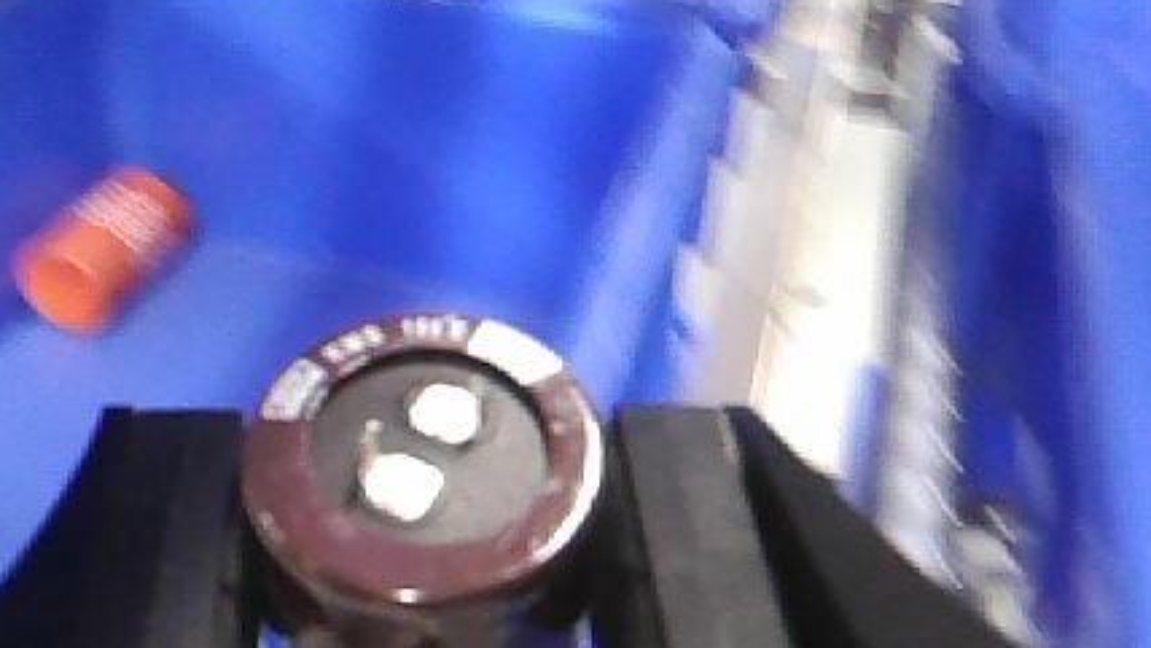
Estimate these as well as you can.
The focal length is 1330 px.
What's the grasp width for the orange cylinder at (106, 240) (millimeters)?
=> 52 millimeters
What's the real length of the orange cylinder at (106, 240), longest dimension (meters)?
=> 0.09 meters
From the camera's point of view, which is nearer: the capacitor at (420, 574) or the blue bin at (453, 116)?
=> the capacitor
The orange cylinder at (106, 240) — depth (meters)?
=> 0.63 meters
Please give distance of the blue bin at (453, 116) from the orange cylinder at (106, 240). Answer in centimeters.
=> 17 centimeters
